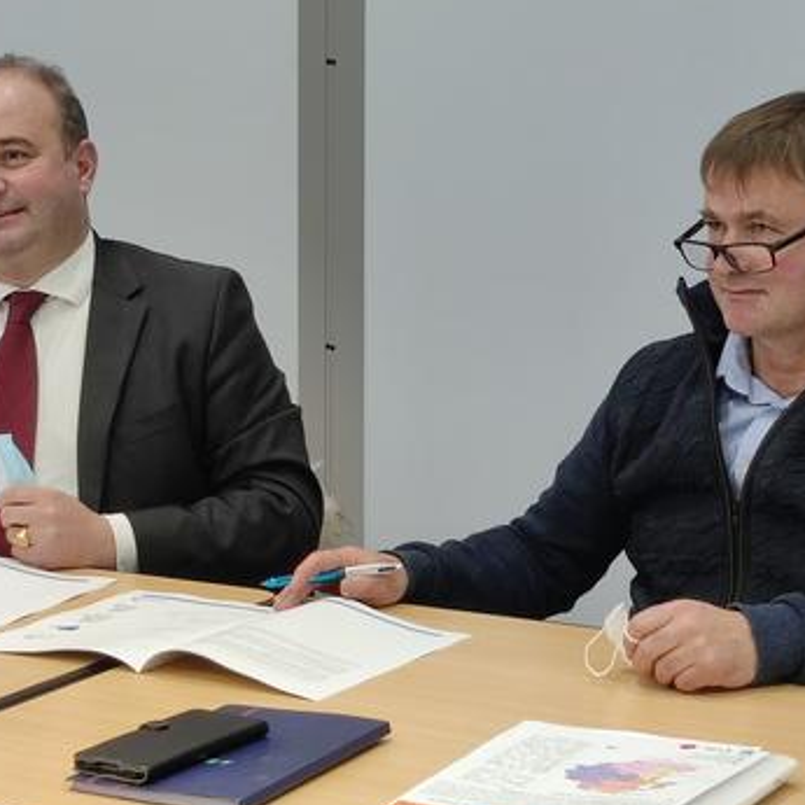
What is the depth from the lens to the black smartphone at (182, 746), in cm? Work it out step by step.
Edges: (87, 776), (248, 714)
Real span across the view ≈ 14.2 cm
Span in pixels = √((248 − 87)² + (776 − 714)²) = 173 px
Focal length ≈ 2020 px
Distance from the camera = focal length × real span ÷ span in pixels = 2020 × 14.2 ÷ 173 = 165.8 cm
